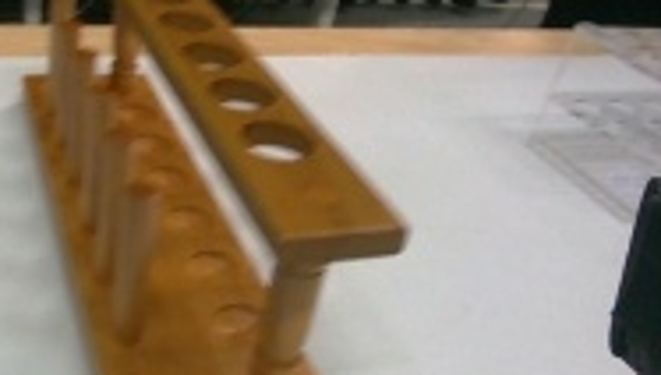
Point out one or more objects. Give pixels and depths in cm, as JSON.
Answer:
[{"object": "wooden rack", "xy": [196, 228], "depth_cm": 29.9}]

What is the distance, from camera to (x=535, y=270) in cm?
36.0

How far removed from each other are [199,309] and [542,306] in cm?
15.1

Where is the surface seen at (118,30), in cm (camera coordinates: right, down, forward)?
(-10.3, -7.7, 36.3)

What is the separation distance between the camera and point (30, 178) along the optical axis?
325mm

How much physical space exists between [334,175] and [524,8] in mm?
2832

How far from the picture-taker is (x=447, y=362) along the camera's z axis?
0.293m

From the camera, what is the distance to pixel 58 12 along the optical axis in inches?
12.46

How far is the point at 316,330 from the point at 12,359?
11.0 cm

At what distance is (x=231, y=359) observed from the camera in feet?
0.801

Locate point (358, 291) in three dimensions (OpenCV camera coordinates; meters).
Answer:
(0.010, 0.041, 0.315)

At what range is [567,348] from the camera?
31.8 cm

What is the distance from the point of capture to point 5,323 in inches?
9.87

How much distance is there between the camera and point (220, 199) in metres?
0.347

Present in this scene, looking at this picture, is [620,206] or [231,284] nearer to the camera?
[231,284]

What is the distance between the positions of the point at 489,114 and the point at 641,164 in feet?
0.279

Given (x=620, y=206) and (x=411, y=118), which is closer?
(x=620, y=206)

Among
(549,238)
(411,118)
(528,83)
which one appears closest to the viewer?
(549,238)
